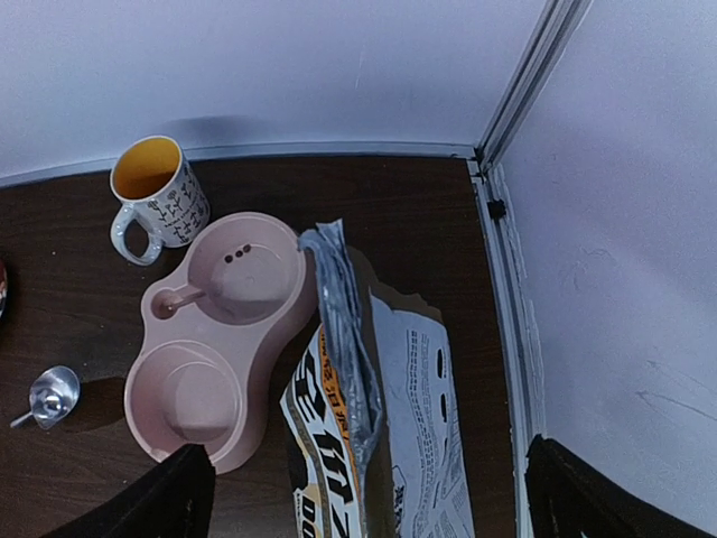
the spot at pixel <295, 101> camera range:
456 mm
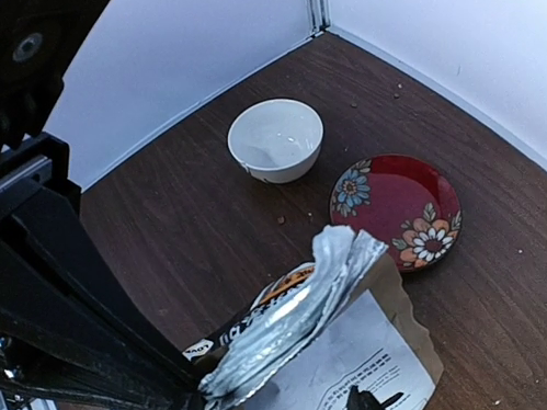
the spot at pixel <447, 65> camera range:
515 mm
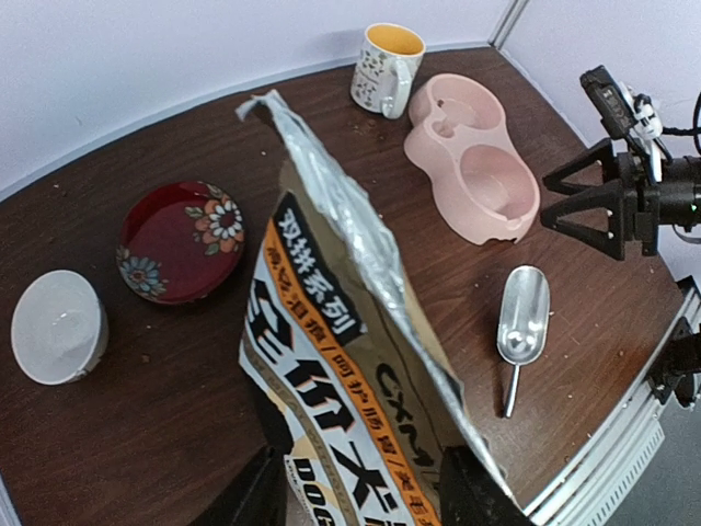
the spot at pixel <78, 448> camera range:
289 mm
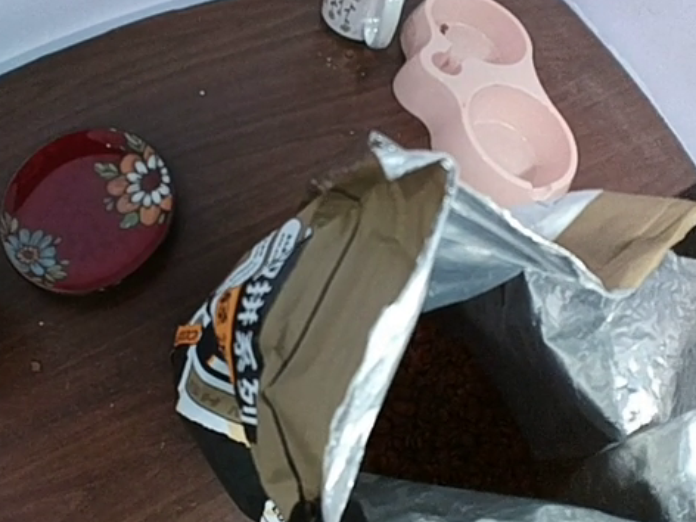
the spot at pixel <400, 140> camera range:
491 mm
